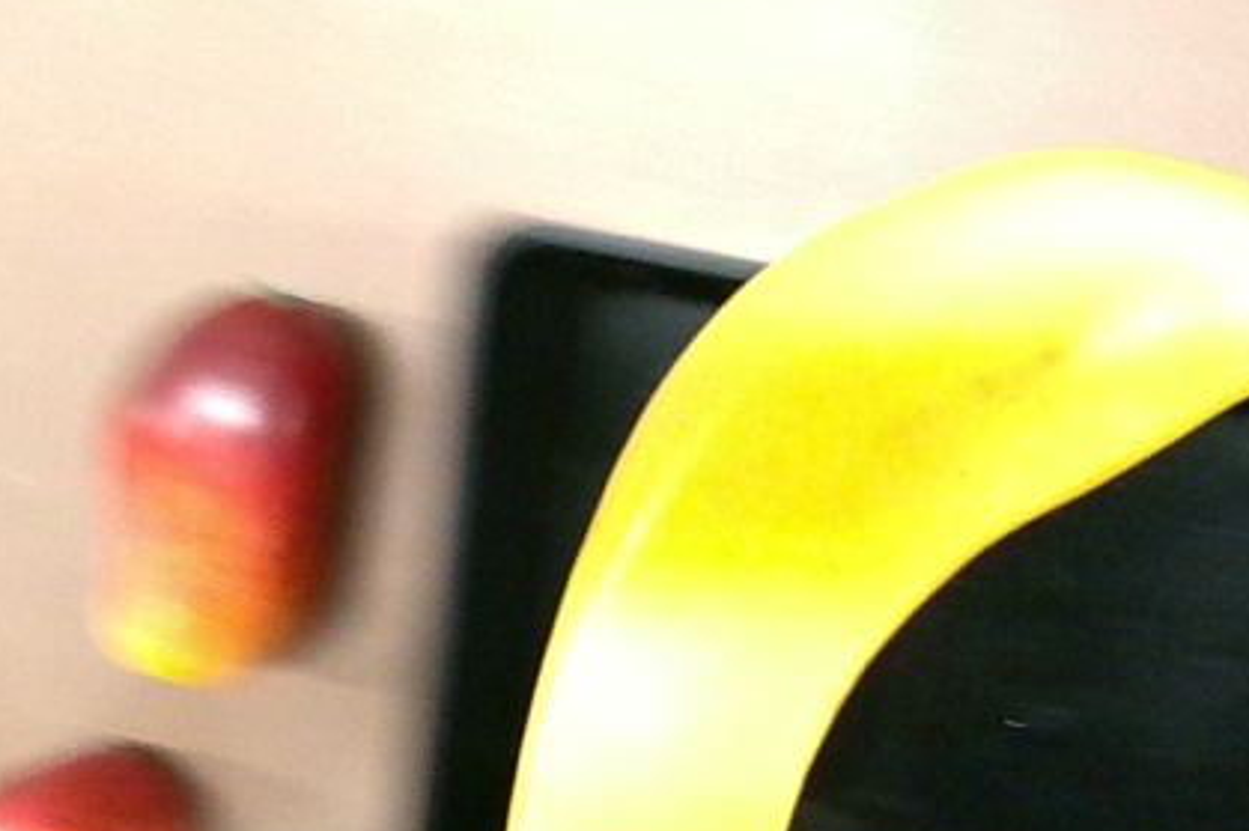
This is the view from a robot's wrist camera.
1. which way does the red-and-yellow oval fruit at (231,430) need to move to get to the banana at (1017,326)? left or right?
right
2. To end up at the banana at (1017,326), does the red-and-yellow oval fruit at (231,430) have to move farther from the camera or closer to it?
closer
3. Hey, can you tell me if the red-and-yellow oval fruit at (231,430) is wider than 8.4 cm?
no
